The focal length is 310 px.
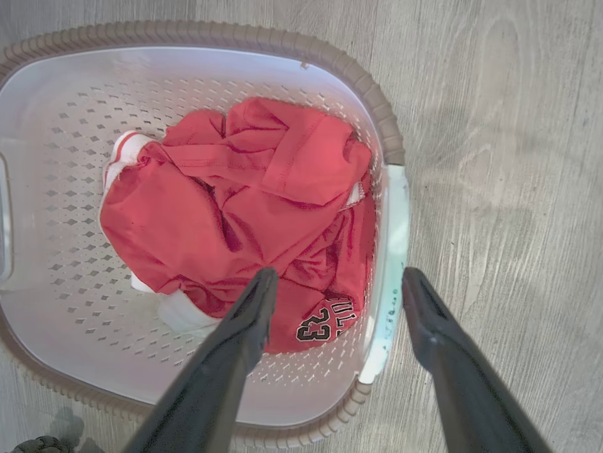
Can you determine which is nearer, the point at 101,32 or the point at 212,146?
the point at 101,32

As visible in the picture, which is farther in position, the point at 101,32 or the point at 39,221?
the point at 39,221

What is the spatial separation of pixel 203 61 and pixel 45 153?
17.1cm

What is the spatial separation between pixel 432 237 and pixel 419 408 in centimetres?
18.2

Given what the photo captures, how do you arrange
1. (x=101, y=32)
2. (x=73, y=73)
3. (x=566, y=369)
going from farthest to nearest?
(x=566, y=369) > (x=73, y=73) > (x=101, y=32)

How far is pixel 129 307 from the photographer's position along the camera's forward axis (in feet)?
1.05

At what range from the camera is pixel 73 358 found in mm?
260

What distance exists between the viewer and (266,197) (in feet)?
0.82

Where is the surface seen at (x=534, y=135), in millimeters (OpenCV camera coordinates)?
(214, -84, 261)

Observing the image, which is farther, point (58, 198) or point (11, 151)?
point (58, 198)

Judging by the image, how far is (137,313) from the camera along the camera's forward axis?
31.7 cm

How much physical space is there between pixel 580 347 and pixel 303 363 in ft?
0.87

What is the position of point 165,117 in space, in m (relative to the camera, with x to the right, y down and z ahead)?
(-0.119, -0.096, 0.283)

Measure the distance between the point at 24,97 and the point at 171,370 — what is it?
0.772 feet

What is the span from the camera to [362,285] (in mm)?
260

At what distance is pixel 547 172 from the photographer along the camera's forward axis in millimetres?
261

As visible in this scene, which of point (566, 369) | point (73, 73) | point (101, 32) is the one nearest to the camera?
point (101, 32)

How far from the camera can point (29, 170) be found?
0.27 metres

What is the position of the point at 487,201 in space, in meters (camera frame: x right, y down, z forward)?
(0.177, -0.024, 0.279)

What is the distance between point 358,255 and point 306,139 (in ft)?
0.34

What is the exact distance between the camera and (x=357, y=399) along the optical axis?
0.18 metres

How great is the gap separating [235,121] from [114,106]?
104 millimetres

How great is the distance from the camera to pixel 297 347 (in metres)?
0.27
